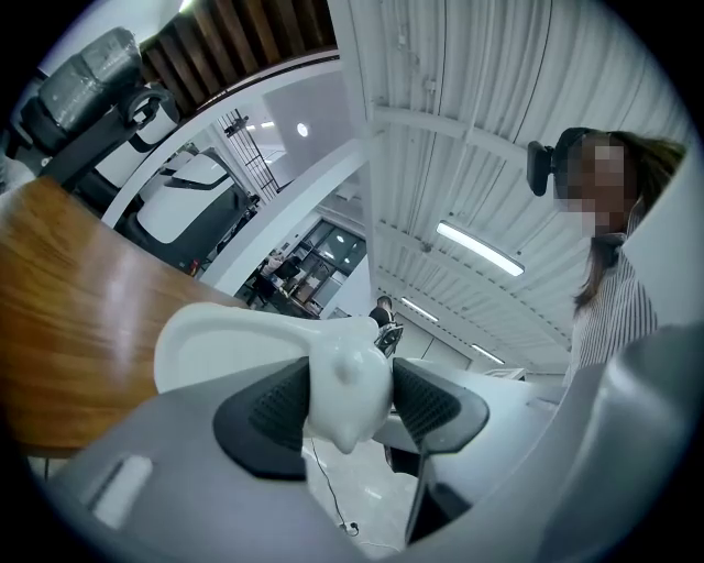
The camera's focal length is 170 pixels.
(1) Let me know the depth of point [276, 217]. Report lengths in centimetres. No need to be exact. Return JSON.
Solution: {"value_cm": 119}
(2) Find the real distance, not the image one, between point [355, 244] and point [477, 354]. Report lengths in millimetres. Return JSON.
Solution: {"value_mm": 6117}
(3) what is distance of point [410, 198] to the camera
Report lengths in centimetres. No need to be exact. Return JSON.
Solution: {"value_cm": 220}
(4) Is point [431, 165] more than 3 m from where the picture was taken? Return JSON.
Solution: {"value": false}
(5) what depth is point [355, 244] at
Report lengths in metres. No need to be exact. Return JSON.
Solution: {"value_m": 6.81}
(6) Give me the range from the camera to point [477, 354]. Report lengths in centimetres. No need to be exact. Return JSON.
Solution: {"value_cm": 446}
